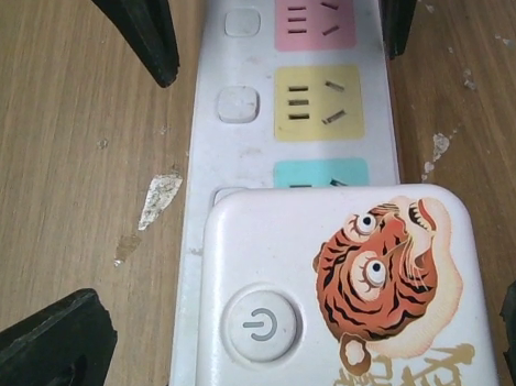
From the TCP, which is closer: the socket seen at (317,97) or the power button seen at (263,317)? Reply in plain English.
Looks like the power button.
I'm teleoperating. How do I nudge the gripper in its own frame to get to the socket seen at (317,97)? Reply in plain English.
It's 0.4 cm to the right, 2.1 cm up and 9.2 cm forward.
